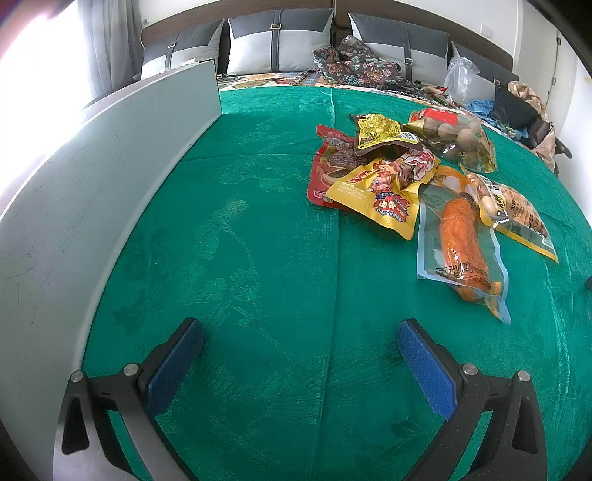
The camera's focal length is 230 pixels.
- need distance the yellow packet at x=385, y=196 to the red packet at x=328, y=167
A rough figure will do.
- 60 millimeters
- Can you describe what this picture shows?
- A two-fingered gripper with blue pads faces a green cloth with a pile of packaged snacks on it, and grey and white cushions stand in the background.
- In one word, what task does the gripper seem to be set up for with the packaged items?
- Picking
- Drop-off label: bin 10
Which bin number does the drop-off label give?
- The label gives bin 10.
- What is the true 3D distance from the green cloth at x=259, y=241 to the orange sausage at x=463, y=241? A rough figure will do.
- 140 millimeters
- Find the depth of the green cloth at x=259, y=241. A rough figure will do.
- 148 millimeters
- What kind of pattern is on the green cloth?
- Floral, with leafy stems
